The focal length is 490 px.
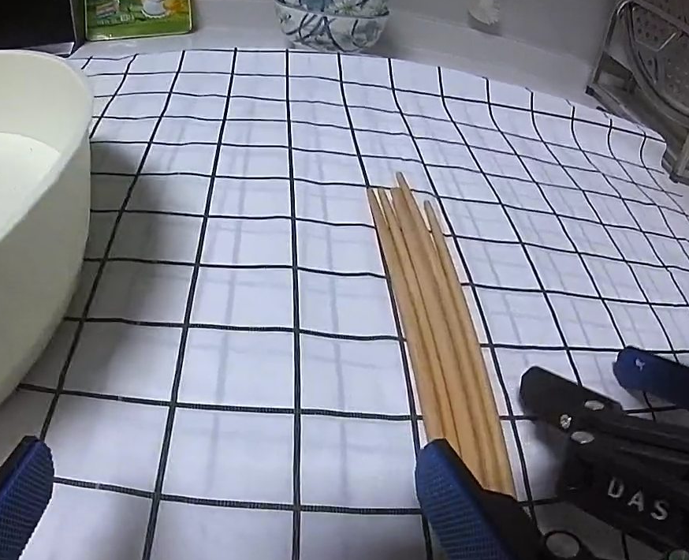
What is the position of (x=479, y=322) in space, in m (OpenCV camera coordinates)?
(0.067, 0.020, 0.232)

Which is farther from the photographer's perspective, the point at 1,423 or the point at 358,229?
the point at 358,229

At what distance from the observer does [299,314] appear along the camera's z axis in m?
0.212

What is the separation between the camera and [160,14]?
1.505ft

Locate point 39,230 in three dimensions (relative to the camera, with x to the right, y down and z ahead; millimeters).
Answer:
(-92, -17, 126)

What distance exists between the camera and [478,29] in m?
0.545

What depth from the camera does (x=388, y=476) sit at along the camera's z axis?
166 mm

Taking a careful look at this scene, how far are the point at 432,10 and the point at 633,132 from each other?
0.276 meters

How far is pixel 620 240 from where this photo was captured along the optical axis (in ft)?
1.050

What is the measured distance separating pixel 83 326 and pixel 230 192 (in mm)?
120

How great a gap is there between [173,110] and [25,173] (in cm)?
14.1

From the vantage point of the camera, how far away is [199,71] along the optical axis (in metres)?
0.376

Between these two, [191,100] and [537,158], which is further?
[537,158]

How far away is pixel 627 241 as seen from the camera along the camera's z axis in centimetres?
32.2

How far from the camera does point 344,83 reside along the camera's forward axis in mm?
398

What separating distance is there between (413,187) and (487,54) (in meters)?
0.374

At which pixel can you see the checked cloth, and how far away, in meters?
[252, 269], 0.227 meters

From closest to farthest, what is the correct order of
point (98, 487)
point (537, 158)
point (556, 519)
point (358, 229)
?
point (98, 487), point (556, 519), point (358, 229), point (537, 158)
